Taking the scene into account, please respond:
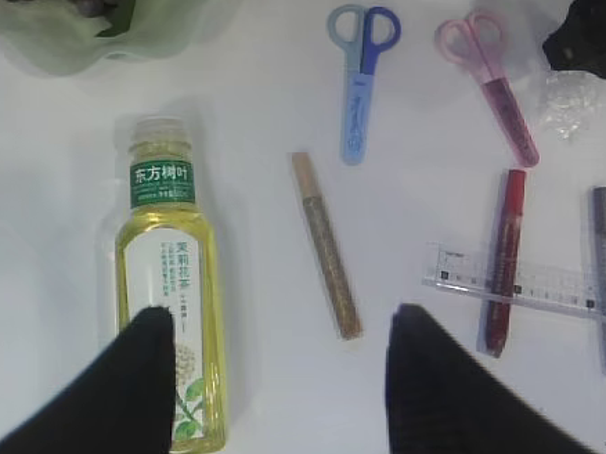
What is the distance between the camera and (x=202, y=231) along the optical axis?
413 millimetres

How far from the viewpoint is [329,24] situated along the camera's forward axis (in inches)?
19.53

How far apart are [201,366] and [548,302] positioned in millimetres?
242

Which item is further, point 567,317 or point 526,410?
point 567,317

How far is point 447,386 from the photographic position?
0.303ft

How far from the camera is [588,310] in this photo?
0.480m

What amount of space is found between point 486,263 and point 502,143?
0.089 metres

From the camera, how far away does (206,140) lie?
0.472 metres

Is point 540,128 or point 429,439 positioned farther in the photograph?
point 540,128

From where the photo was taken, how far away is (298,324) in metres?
0.460

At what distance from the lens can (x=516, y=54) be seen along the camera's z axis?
50.9 centimetres

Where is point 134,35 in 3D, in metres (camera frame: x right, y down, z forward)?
(-0.117, -0.133, 0.460)

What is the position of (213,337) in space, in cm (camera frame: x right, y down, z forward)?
(-5.3, 6.4, 40.4)

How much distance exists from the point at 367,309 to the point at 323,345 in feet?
0.126

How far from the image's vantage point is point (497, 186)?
491 mm

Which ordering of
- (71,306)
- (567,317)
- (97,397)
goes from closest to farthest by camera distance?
(97,397), (71,306), (567,317)

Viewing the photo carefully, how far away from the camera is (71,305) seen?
445mm

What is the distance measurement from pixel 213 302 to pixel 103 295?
3.43 inches

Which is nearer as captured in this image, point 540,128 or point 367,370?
point 367,370

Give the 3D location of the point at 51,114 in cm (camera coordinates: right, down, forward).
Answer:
(-17.5, -7.8, 46.2)

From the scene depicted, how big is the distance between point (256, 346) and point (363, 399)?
0.077m

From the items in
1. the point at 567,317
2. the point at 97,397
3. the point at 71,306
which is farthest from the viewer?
the point at 567,317

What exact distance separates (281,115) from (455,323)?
186 mm
